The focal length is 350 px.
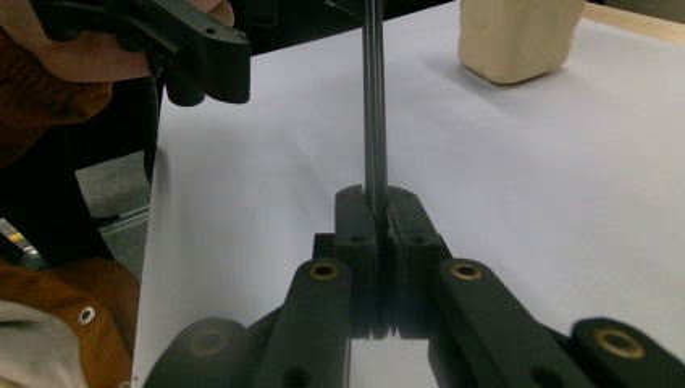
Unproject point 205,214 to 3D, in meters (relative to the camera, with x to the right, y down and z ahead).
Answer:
(-0.101, 0.016, 0.260)

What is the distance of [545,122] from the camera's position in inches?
10.90

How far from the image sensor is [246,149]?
1.036 ft

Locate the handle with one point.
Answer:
(374, 97)

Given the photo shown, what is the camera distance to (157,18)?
11.4cm

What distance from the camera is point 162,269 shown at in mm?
227

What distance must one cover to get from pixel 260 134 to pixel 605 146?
27.6 centimetres

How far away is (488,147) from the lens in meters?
0.265

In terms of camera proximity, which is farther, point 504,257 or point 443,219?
point 443,219

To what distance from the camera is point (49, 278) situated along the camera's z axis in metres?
0.258

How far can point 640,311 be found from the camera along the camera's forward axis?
0.532ft

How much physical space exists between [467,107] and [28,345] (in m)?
0.369

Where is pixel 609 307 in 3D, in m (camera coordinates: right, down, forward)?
(0.127, 0.054, 0.165)

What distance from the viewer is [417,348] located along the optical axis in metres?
0.167

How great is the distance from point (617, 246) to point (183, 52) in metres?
0.227

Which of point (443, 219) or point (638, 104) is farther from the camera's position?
point (638, 104)

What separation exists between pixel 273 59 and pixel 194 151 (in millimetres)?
204

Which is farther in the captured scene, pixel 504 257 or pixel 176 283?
pixel 176 283
